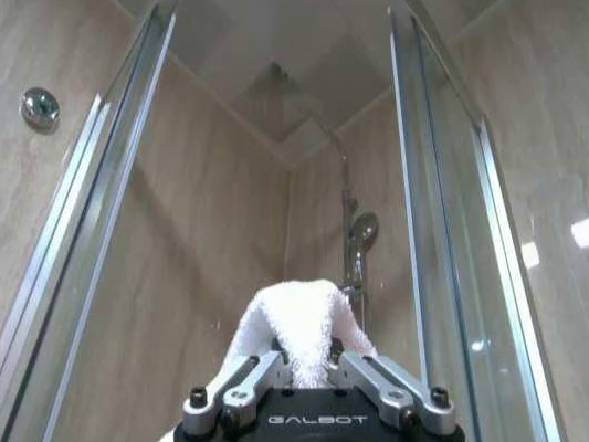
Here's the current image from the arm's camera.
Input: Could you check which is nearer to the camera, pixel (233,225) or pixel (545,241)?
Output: pixel (545,241)
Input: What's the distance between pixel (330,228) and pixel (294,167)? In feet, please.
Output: 1.3 feet
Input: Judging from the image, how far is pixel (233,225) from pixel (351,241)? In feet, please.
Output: 1.5 feet
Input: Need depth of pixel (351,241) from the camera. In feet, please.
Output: 4.2 feet
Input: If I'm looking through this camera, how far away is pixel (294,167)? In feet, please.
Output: 5.6 feet
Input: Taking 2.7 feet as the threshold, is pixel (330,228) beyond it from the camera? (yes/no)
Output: yes
